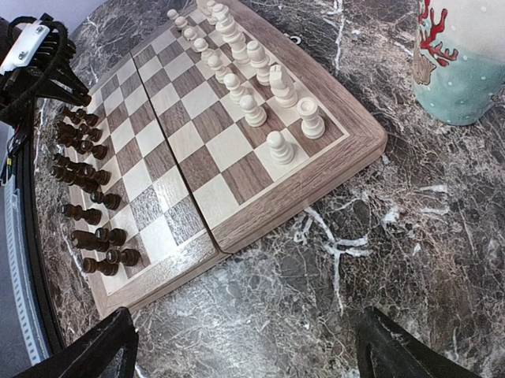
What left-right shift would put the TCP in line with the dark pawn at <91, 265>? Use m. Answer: Around 0.126m left.
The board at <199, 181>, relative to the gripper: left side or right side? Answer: The board at <199, 181>? left.
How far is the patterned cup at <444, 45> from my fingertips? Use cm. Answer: Close to 17.8cm.
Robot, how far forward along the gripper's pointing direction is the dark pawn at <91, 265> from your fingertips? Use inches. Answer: It's 3.3in.
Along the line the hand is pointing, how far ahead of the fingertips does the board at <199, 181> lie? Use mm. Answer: That'd be 128mm.
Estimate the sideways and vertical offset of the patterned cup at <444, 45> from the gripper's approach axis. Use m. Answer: Shift 0.114m right and 0.115m up.
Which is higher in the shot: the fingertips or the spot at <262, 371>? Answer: The fingertips are higher in the shot.
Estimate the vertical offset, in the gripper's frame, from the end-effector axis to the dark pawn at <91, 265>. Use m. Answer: Move 0.052m down.
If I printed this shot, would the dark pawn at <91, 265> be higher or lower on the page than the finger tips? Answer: The dark pawn at <91, 265> is higher in the shot.
